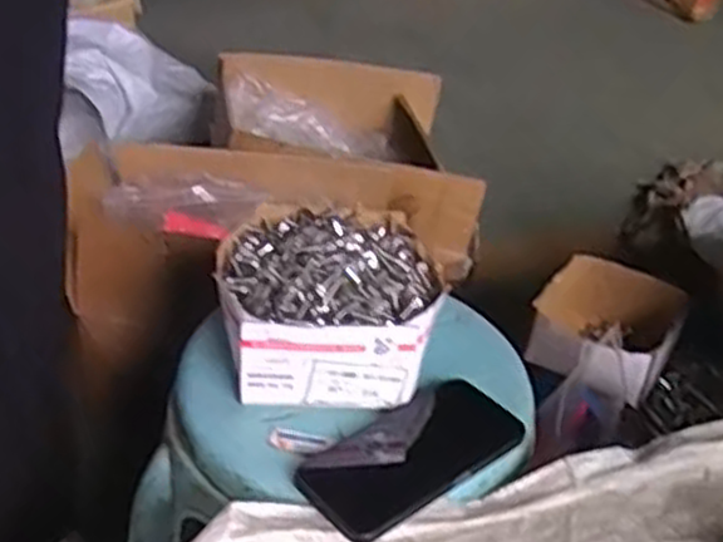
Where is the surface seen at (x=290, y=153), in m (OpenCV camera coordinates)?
(-0.091, -0.150, 1.159)

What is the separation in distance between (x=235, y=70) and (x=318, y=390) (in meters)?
0.809

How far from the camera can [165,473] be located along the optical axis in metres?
0.696

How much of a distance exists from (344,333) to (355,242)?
4.31 inches

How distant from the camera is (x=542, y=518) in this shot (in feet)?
2.019

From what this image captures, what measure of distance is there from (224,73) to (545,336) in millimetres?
637

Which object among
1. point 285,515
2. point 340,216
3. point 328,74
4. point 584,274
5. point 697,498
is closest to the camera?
point 285,515

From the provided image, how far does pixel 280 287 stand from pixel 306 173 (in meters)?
0.499

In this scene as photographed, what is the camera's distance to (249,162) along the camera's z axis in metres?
1.134

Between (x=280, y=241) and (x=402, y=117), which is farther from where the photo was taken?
(x=402, y=117)

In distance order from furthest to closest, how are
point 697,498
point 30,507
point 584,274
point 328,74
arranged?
point 328,74
point 584,274
point 30,507
point 697,498

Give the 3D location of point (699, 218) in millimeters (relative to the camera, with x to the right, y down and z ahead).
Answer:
(543, -83, 1475)

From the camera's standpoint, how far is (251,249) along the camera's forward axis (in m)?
0.693

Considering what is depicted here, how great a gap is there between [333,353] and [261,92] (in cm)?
81.6

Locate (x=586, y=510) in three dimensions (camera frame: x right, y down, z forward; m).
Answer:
(0.155, 0.165, 0.621)

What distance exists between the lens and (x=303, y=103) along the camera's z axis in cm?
139.8

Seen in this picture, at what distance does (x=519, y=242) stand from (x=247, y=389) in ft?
3.369

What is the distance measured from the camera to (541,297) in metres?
1.018

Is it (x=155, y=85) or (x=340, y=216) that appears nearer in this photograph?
(x=340, y=216)

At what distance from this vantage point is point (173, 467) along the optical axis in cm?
69.1

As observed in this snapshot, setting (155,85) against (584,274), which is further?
(155,85)

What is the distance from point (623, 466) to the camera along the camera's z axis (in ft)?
2.152

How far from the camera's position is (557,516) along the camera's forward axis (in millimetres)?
616
